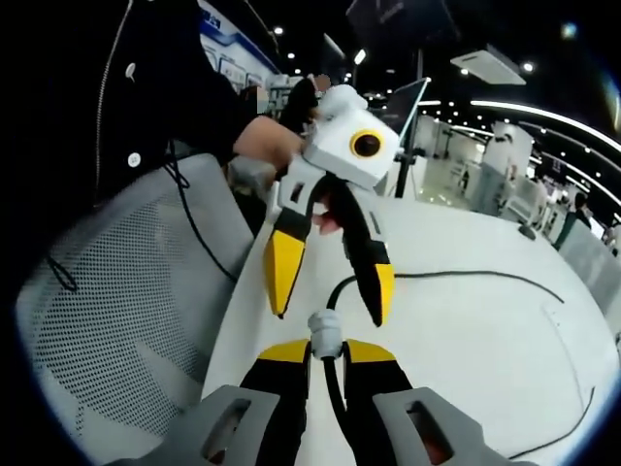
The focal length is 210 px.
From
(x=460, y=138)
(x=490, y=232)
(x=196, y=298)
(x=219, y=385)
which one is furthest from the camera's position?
(x=460, y=138)

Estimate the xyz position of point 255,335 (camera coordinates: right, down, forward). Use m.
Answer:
(-0.066, 0.100, 0.196)

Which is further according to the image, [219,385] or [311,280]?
[311,280]

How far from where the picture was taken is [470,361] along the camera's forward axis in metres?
0.165

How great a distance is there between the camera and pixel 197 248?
0.224m

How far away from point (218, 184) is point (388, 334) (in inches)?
12.56

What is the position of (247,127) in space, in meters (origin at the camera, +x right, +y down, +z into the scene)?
(-0.110, -0.178, 0.274)

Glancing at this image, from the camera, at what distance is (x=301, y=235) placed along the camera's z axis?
137mm

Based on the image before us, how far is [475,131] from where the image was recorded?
3.573m

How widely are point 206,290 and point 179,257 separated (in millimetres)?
53

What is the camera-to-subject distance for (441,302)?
0.251 metres

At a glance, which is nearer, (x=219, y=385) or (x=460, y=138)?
(x=219, y=385)

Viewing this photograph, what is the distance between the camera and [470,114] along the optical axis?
135.56 inches

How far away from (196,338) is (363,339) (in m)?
0.185

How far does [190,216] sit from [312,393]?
0.770 feet

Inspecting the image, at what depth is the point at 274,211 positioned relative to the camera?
5.69 inches

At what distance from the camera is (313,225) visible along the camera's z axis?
404mm

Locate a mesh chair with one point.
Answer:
(127, 321)
